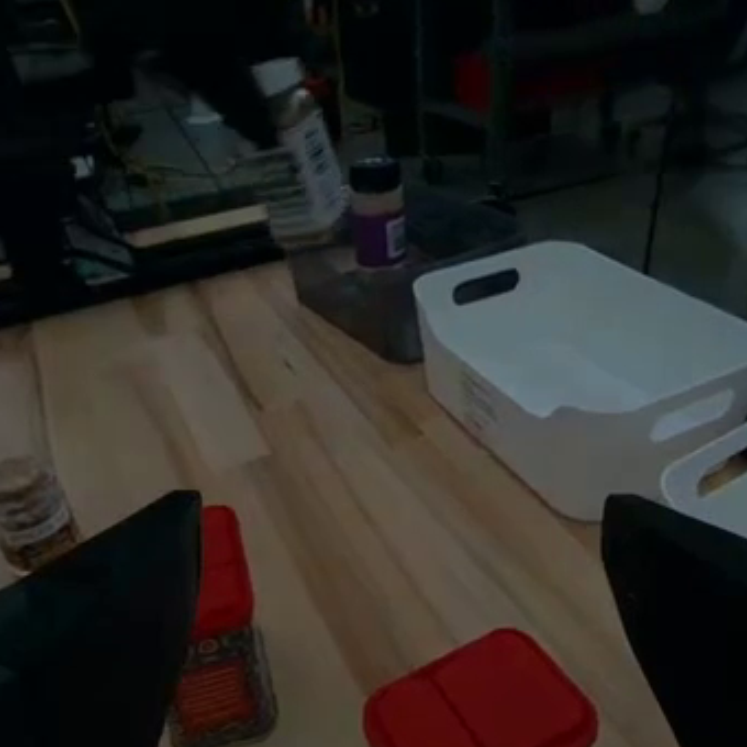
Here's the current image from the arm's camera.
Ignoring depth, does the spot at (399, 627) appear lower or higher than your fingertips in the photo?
Lower.

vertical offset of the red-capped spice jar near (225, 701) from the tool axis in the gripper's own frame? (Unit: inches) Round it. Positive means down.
+6

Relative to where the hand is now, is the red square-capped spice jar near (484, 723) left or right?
right

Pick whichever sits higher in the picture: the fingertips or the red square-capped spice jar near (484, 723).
The fingertips.

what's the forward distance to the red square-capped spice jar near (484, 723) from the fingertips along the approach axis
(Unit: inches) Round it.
3

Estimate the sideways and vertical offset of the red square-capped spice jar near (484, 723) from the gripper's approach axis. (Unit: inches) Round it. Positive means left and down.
(-1, +4)

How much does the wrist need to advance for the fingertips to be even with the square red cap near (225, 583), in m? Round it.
0.13

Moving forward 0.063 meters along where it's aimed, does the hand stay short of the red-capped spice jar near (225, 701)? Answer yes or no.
Yes.

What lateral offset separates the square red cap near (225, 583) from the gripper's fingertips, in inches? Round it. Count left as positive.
+2

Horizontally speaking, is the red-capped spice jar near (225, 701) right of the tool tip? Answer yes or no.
No.

